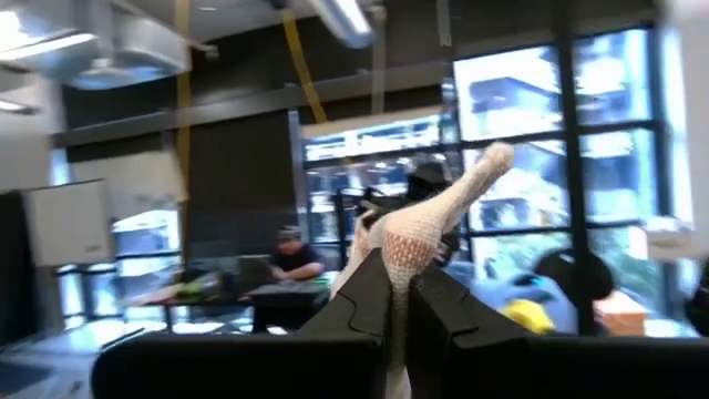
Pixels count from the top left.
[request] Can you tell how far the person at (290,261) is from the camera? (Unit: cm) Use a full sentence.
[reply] In camera coordinates, the person at (290,261) has a depth of 290.8 cm.
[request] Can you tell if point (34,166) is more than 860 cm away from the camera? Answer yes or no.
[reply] no
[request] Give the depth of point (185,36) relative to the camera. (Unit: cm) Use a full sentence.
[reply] Point (185,36) sits 342.5 cm from the camera.
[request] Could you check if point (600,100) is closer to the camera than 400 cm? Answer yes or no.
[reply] yes
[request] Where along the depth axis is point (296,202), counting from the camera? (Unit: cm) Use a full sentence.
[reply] The camera is separated from point (296,202) by 348.4 cm.
